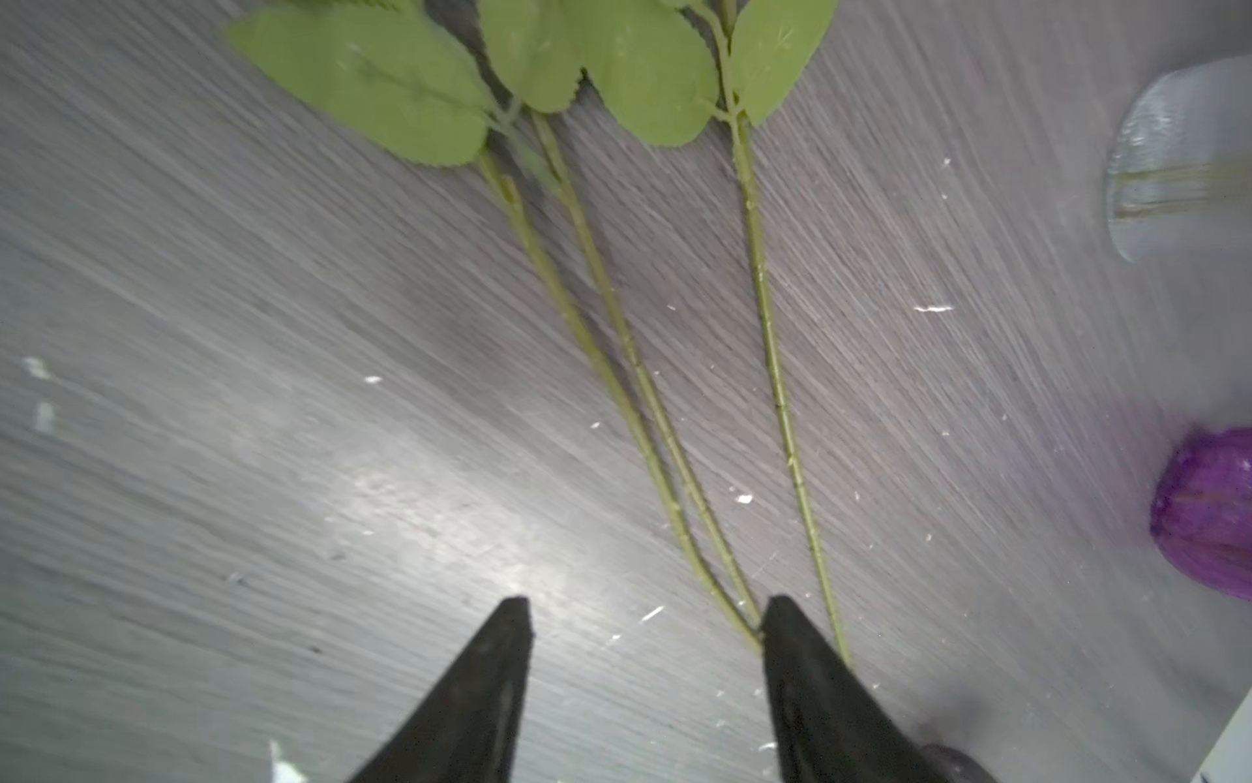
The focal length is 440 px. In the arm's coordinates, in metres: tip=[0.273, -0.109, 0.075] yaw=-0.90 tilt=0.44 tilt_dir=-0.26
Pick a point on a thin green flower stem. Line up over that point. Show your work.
Thin green flower stem: at (550, 142)
Where the gripper would land: (570, 489)
Gap right in the picture ≈ -0.002 m
Gap up in the picture ≈ 0.105 m
Picture right, in the arm's axes = (cos(yaw), sin(yaw)) = (cos(-0.90), sin(-0.90)) = (0.622, -0.783)
Picture up, in the arm's axes = (-sin(yaw), cos(yaw)) = (0.783, 0.622)
Move = gap right × picture right + gap up × picture up = -0.002 × (0.622, -0.783) + 0.105 × (0.783, 0.622) = (0.081, 0.067) m
New position = tip + move = (0.273, -0.109) + (0.081, 0.067) = (0.354, -0.042) m
Distance to move = √(0.081² + 0.067²) = 0.105 m
Lined up before moving (within 0.02 m)? 0.105 ≥ 0.02, so no
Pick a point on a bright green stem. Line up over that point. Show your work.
Bright green stem: at (741, 132)
Where the gripper would land: (570, 489)
Gap right in the picture ≈ 0.060 m
Gap up in the picture ≈ 0.112 m
Picture right, in the arm's axes = (cos(yaw), sin(yaw)) = (cos(-0.90), sin(-0.90)) = (0.622, -0.783)
Picture up, in the arm's axes = (-sin(yaw), cos(yaw)) = (0.783, 0.622)
Move = gap right × picture right + gap up × picture up = 0.060 × (0.622, -0.783) + 0.112 × (0.783, 0.622) = (0.125, 0.023) m
New position = tip + move = (0.273, -0.109) + (0.125, 0.023) = (0.398, -0.086) m
Distance to move = √(0.125² + 0.023²) = 0.127 m
Lined up before moving (within 0.02 m)? 0.127 ≥ 0.02, so no
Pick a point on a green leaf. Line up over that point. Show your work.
Green leaf: at (532, 53)
Where the gripper would land: (570, 489)
Gap right in the picture ≈ -0.008 m
Gap up in the picture ≈ 0.121 m
Picture right, in the arm's axes = (cos(yaw), sin(yaw)) = (cos(-0.90), sin(-0.90)) = (0.622, -0.783)
Picture up, in the arm's axes = (-sin(yaw), cos(yaw)) = (0.783, 0.622)
Move = gap right × picture right + gap up × picture up = -0.008 × (0.622, -0.783) + 0.121 × (0.783, 0.622) = (0.090, 0.082) m
New position = tip + move = (0.273, -0.109) + (0.090, 0.082) = (0.363, -0.027) m
Distance to move = √(0.090² + 0.082²) = 0.122 m
Lined up before moving (within 0.02 m)? 0.122 ≥ 0.02, so no
